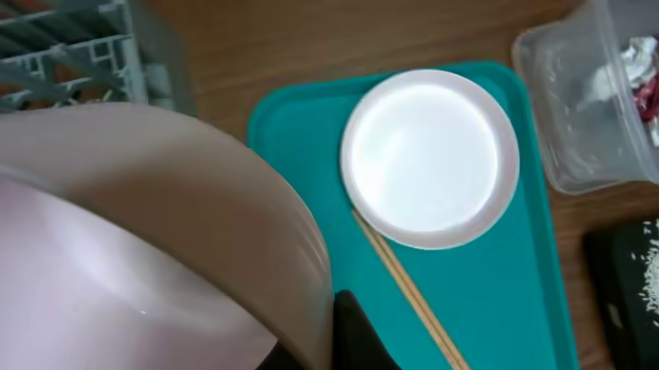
- Tell me the width of the white plate in the real world.
[a] 18.7 cm [b] 26.3 cm [c] 37.0 cm [d] 13.3 cm
- [a]
- In this picture, how far from the camera is the chopstick?
[a] 35.4 cm [b] 23.5 cm
- [a]
- Quick check: how far is the chopstick seen at 406,284 from the white plate seen at 430,153?
[a] 9.8 cm [b] 14.2 cm [c] 29.6 cm [d] 20.5 cm
- [b]
